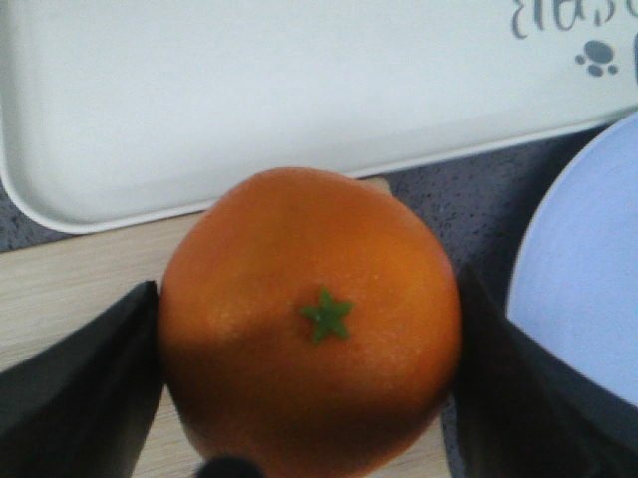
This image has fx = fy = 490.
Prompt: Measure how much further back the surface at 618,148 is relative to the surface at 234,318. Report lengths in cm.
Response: 12.0 centimetres.

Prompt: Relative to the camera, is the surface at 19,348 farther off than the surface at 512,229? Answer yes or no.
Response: No.

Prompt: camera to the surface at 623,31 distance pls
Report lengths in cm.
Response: 24.5 centimetres.

